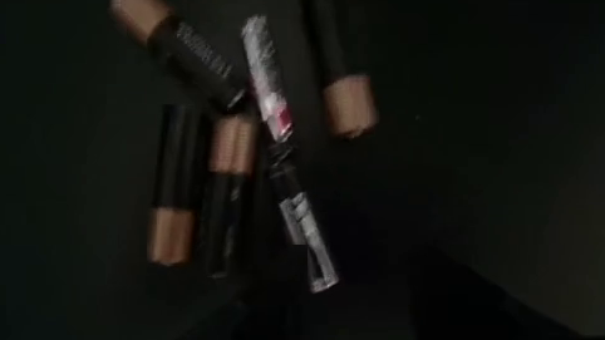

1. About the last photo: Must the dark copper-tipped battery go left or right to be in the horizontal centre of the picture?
right
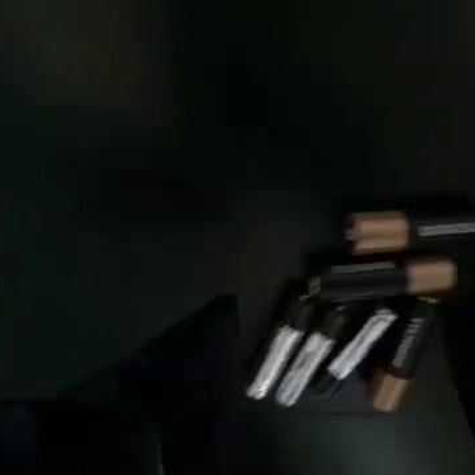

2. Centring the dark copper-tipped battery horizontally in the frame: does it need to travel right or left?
left
